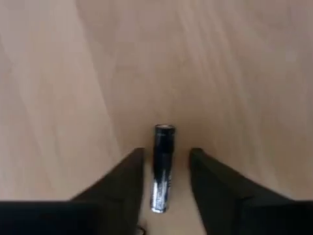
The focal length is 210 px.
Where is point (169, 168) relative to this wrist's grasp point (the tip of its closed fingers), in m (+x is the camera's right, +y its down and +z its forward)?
(-0.002, 0.001, -0.020)

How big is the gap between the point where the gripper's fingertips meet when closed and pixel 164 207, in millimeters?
26

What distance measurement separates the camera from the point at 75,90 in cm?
9.1

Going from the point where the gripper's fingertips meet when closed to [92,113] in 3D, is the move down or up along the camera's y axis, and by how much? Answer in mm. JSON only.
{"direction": "up", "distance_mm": 22}

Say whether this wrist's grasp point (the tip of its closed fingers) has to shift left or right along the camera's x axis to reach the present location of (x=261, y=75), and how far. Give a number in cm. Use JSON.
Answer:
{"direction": "right", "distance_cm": 3.2}

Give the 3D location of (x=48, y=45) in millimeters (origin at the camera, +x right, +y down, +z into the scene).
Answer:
(-46, -30, 89)

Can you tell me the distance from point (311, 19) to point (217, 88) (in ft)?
0.129

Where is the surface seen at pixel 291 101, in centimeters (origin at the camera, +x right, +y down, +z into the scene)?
(5.1, -0.6, 8.0)

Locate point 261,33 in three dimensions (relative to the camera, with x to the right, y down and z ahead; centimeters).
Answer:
(3.8, -3.1, 7.8)

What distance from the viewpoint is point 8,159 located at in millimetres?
101

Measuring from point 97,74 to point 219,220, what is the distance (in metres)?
0.072

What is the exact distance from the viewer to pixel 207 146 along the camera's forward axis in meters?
0.087

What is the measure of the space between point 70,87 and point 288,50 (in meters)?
0.087

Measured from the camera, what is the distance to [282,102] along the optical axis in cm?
8.0

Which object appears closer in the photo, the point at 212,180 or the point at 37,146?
the point at 212,180

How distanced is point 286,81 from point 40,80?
0.100 meters

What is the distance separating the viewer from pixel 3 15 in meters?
0.089

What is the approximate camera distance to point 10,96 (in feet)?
0.313

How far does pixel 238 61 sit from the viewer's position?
8.0 centimetres

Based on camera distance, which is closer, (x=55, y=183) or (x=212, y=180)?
(x=212, y=180)

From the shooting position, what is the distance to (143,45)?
3.30 inches

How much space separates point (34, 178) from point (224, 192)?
89 millimetres

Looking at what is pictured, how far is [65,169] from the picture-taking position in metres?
0.098
